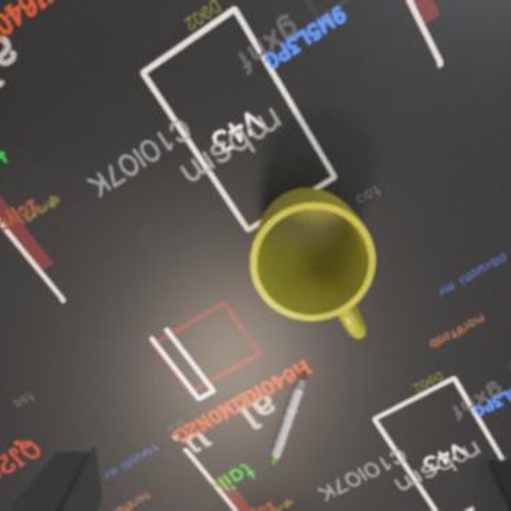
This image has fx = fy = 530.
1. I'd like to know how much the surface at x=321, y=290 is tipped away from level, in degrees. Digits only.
86
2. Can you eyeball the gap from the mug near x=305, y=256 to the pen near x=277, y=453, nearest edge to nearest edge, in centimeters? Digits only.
7
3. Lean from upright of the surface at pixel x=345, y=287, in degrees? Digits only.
2
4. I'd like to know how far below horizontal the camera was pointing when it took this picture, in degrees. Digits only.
71
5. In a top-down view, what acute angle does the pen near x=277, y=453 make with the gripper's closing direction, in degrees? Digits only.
74
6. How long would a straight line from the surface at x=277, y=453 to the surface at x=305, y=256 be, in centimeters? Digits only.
17
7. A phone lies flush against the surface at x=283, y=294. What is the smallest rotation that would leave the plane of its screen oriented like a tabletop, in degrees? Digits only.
88
